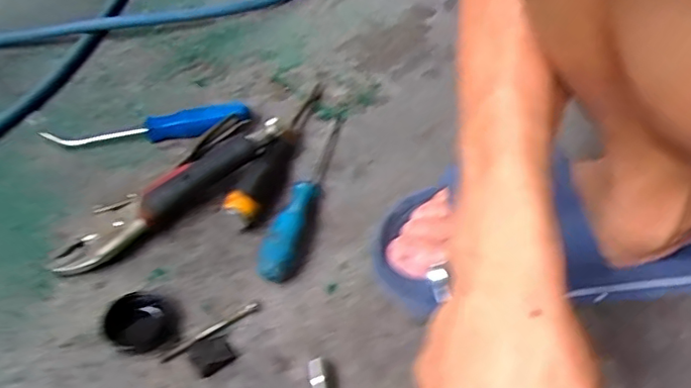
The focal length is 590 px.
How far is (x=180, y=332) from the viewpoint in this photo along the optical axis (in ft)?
1.419

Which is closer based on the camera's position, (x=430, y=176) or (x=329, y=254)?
(x=329, y=254)

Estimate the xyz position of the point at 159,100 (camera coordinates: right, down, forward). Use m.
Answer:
(-0.196, -0.098, 0.622)

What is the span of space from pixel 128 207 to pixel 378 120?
246mm

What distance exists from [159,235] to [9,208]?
0.141m

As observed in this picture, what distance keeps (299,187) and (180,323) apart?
14.4cm

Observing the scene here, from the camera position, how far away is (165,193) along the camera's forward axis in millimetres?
481

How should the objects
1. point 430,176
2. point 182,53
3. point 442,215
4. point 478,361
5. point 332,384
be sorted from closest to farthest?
point 478,361
point 332,384
point 442,215
point 430,176
point 182,53

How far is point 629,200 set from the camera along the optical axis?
0.362 meters

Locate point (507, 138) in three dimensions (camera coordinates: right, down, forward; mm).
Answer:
(77, -26, 281)

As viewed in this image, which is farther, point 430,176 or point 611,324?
point 430,176

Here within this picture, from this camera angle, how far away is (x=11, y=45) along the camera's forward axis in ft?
2.191

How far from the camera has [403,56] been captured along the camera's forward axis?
2.136ft

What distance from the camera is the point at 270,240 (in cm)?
45.2

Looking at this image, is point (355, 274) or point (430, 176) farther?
point (430, 176)

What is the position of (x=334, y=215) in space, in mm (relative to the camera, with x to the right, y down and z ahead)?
(-9, 18, 502)

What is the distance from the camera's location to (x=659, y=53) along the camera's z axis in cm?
19.9

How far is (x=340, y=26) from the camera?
697 mm

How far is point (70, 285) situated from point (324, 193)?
0.708 feet

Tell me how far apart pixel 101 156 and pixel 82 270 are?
0.454 ft

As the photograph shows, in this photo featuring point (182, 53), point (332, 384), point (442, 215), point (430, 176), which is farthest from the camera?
point (182, 53)

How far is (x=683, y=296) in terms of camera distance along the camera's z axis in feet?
1.436

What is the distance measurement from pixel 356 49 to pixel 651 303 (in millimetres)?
398
